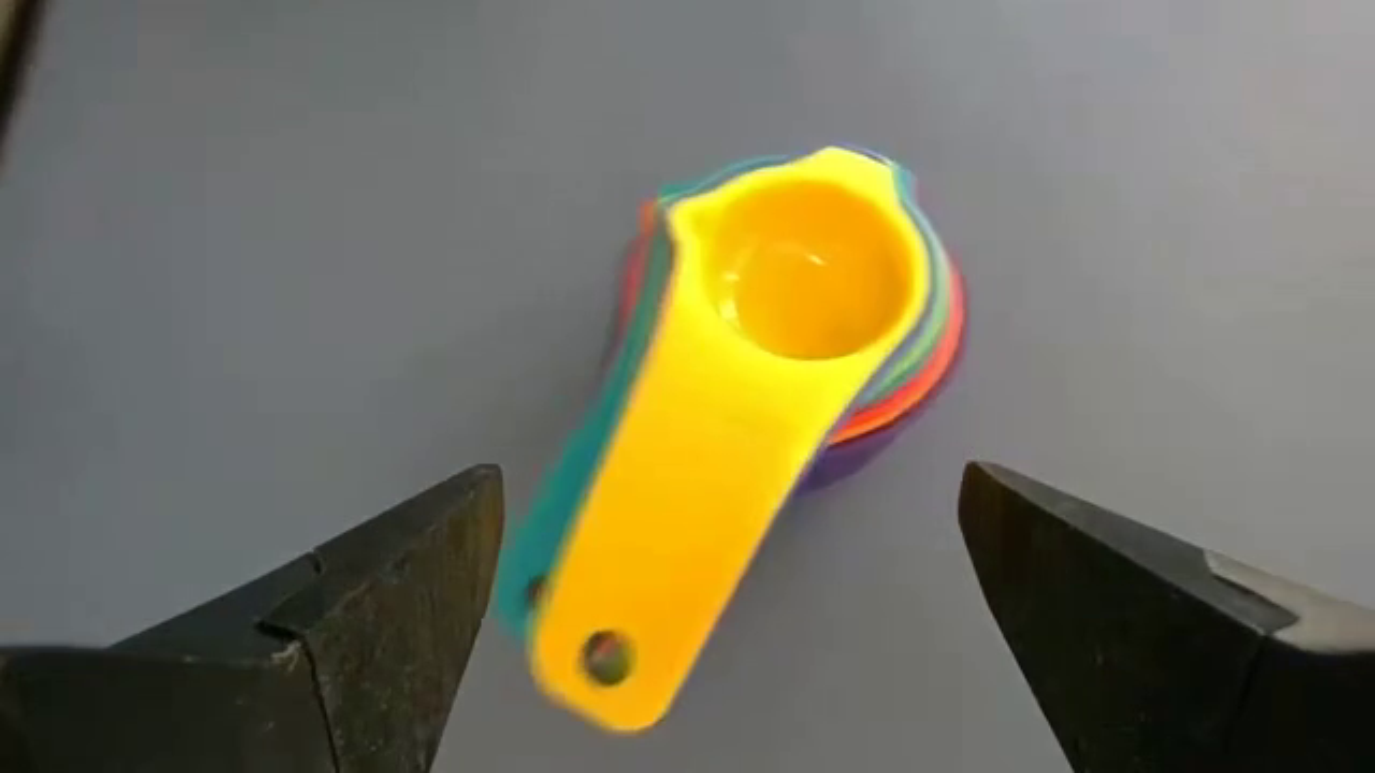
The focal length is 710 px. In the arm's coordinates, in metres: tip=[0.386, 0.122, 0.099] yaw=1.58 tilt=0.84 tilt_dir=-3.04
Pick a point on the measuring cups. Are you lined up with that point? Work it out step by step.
Measuring cups: pixel (750, 409)
Spot straight below the gripper: (753, 547)
Gap right in the image ≈ 0.001 m
Gap up in the image ≈ 0.026 m
Image right, in the arm's axes = (cos(yaw), sin(yaw)) = (cos(1.58), sin(1.58)) = (-0.009, 1.000)
Image up, in the arm's axes = (-sin(yaw), cos(yaw)) = (-1.000, -0.009)
Move = gap right · image right + gap up · image up = 0.001 · (-0.009, 1.000) + 0.026 · (-1.000, -0.009) = (-0.026, 0.001) m
Goal = tip + move = (0.386, 0.122) + (-0.026, 0.001) = (0.360, 0.123) m
Length of the move = √((-0.026)² + 0.001²) = 0.026 m
Lined up (within 0.02 m)? 0.026 ≥ 0.02, so no
